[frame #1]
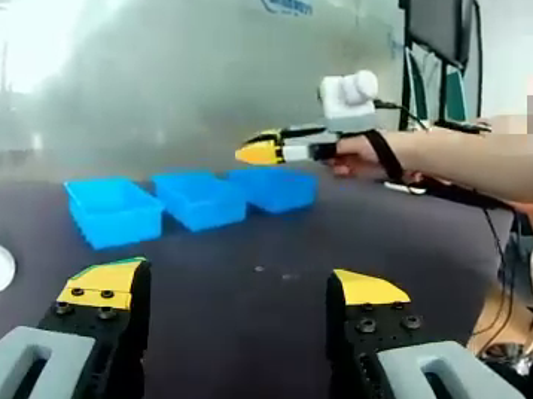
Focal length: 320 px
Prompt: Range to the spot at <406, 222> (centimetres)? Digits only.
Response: 57.4

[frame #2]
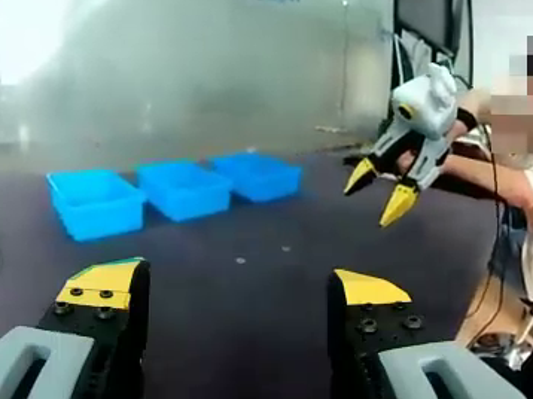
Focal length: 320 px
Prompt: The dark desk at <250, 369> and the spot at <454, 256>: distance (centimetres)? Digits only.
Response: 33.9

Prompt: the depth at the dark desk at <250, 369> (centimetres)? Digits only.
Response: 23.1

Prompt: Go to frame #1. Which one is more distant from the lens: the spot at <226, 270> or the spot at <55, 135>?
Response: spot at <55, 135>

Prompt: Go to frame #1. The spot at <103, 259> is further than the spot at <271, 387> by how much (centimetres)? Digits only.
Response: 14.6

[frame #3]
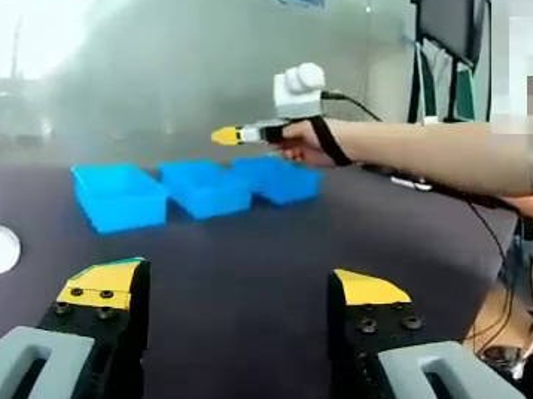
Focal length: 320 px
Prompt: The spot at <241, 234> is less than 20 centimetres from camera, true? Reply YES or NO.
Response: NO

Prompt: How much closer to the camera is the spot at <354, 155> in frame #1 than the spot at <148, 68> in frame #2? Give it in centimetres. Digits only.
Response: 25.3

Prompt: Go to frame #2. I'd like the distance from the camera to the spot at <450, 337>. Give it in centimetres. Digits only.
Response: 25.6

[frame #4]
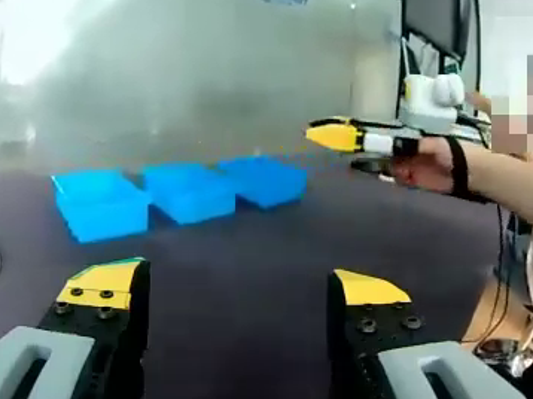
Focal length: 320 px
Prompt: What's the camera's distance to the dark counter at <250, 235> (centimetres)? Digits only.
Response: 47.4

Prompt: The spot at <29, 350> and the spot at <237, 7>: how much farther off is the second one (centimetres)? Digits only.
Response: 67.9

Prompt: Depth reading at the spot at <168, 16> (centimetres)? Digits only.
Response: 62.8

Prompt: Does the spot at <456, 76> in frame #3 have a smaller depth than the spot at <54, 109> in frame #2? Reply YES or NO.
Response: NO

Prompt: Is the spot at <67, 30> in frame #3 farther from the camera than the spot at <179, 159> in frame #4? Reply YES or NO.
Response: NO

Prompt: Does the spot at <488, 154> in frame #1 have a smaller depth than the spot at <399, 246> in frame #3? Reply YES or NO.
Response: YES

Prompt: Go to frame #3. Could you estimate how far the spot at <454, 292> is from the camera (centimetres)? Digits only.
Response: 33.8

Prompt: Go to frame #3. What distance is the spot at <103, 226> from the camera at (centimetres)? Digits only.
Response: 39.6

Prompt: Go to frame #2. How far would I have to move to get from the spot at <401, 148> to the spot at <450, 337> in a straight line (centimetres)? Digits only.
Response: 26.2

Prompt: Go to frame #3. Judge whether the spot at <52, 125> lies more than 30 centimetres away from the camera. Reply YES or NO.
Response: YES

